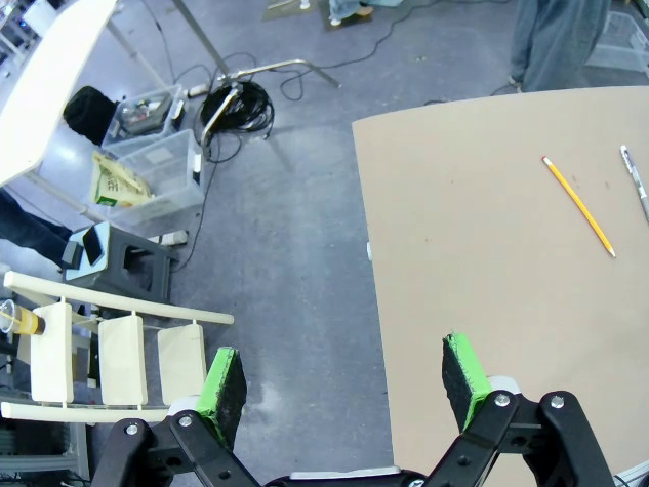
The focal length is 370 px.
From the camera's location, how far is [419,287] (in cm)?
46.7

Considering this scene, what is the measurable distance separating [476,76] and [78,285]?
1.997 m

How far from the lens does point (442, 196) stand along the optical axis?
19.70 inches

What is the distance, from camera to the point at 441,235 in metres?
0.482

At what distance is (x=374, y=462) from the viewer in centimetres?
114.4

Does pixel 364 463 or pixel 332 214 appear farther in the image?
pixel 332 214

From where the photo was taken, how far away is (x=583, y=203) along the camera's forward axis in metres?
0.439

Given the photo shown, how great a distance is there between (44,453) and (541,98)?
225.5 centimetres

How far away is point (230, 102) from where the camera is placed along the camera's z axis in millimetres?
1794

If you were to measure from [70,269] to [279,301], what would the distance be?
2.872 feet

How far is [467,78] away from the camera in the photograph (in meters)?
1.587

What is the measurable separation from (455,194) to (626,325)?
0.309 metres

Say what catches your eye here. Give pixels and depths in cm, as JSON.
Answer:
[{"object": "yellow pencil", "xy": [579, 206], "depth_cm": 43.7}]

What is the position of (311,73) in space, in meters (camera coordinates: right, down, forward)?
(-0.072, -0.912, 1.852)

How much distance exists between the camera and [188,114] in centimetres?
201.7

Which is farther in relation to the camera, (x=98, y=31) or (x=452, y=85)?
(x=452, y=85)

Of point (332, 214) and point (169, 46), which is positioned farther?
point (169, 46)

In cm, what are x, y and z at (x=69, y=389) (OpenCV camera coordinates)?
(-74.0, 41.9, 83.8)
